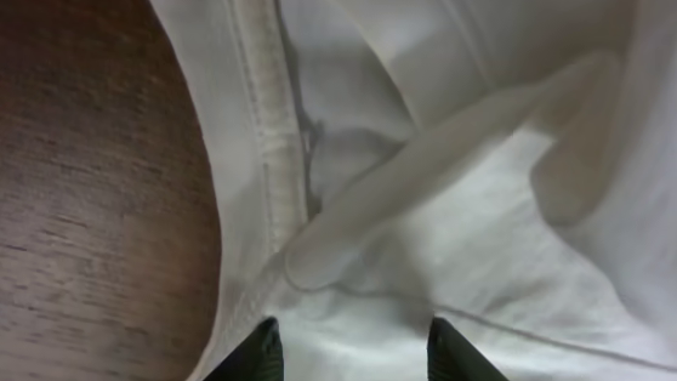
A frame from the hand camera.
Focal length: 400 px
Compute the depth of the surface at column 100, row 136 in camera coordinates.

9.5 cm

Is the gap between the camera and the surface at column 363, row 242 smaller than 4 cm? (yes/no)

no

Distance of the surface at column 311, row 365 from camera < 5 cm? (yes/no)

no

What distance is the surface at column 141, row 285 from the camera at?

11.1 cm

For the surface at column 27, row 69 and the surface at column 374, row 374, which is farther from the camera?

the surface at column 374, row 374

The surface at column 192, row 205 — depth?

10.1 cm

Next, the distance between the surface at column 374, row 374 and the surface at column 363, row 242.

4.9 cm

